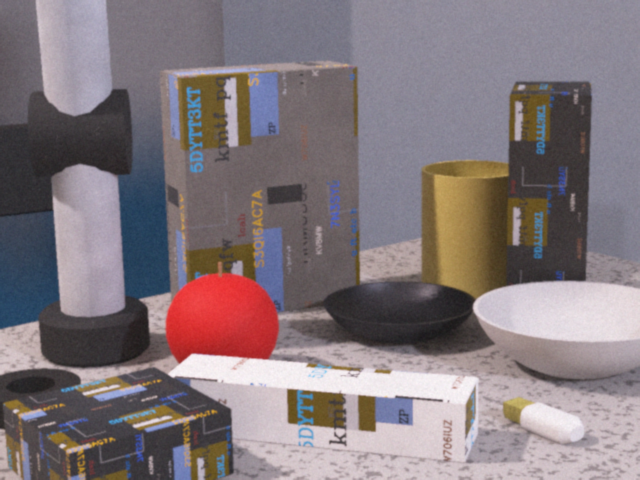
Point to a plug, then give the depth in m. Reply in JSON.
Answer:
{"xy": [544, 420], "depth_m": 0.743}

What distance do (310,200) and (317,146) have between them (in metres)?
0.04

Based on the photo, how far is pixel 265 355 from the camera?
0.84 metres

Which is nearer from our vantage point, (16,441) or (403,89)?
(16,441)

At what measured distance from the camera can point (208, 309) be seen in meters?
0.82

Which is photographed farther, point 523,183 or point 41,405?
point 523,183

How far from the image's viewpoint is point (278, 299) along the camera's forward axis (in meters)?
1.01

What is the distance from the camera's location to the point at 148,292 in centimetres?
302.9

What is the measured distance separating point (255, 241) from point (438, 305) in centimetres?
15.8

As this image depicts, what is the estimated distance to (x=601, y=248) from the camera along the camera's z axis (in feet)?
13.38

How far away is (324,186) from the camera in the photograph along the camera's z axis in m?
1.01

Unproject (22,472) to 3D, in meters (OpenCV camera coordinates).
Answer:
(-0.172, 0.134, 0.701)

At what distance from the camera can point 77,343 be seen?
88.2 centimetres

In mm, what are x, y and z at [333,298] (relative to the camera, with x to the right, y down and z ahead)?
(11, 47, 972)

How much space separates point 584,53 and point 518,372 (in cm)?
324.4

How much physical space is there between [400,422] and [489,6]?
3.44m

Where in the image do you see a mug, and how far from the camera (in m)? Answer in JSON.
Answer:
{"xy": [464, 225], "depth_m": 1.031}

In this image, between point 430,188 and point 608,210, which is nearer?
point 430,188

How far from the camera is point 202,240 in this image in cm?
97.5
